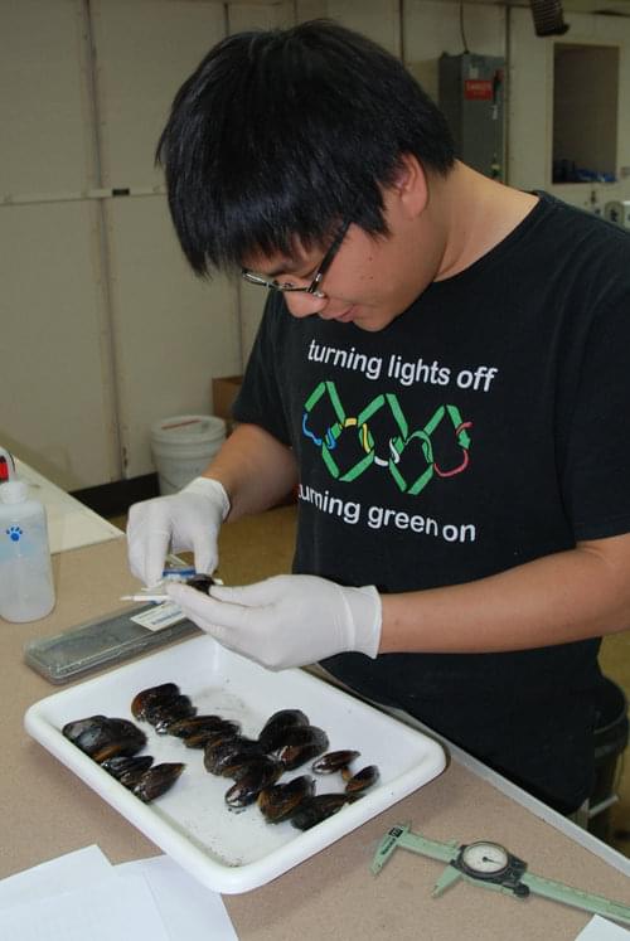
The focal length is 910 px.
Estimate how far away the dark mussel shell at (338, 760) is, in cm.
97.7
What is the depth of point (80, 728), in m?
1.014
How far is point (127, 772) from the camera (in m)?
0.968
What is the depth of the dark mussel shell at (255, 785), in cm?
94.2
